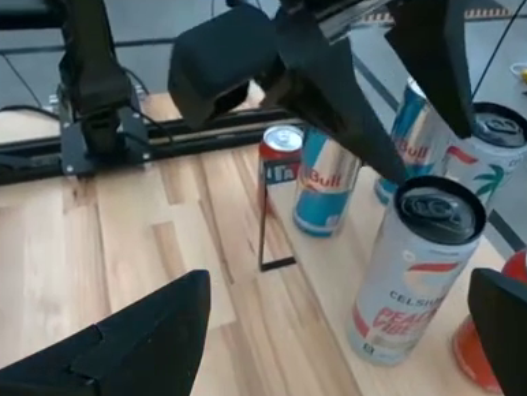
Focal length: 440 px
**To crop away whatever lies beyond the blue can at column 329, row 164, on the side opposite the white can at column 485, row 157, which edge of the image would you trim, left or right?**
Left.

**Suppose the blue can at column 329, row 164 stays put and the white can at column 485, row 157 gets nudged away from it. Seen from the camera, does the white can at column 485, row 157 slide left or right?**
Right.

